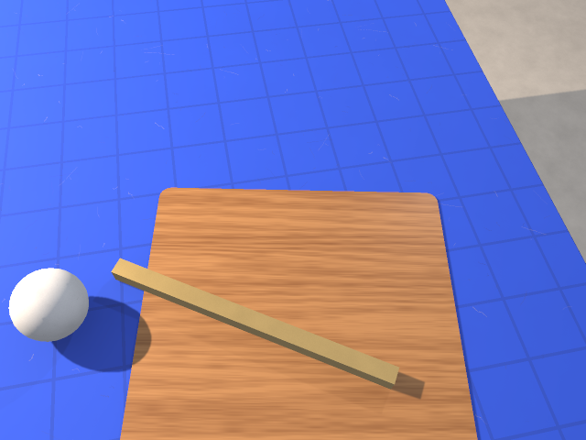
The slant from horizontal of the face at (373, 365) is 0 degrees.
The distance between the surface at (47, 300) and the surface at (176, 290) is 0.10 metres.
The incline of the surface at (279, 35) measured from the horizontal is 0 degrees.
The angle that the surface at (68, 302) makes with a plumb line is 38 degrees.
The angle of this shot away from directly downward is 31 degrees.
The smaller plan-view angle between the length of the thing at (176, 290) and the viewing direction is 71 degrees.
